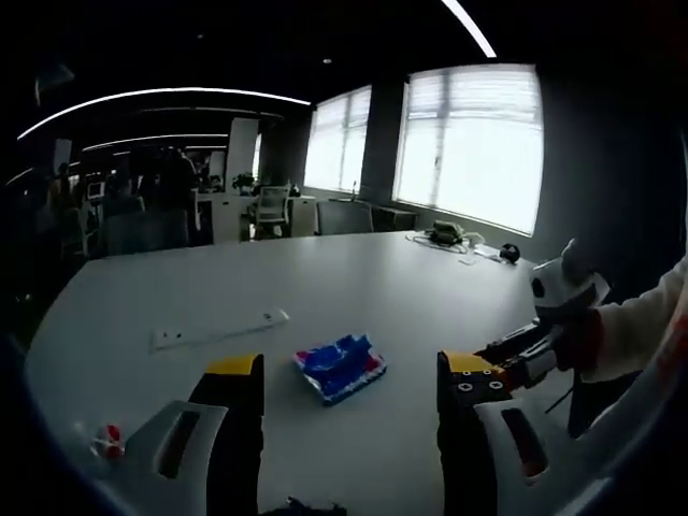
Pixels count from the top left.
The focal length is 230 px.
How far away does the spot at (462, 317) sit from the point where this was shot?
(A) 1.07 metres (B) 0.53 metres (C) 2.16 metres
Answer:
B
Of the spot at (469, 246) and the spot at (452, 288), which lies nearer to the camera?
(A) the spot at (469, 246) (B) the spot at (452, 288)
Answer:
B
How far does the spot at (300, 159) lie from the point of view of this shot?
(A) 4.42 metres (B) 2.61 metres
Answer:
A
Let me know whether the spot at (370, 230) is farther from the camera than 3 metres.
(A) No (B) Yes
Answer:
A
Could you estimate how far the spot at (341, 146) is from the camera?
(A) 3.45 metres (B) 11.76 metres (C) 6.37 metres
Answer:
A
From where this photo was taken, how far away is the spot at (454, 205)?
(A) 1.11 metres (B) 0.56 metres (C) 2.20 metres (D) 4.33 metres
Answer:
C
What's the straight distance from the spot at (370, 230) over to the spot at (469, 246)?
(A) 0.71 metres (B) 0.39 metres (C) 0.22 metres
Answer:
A
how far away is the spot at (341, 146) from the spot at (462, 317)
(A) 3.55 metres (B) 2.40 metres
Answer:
A
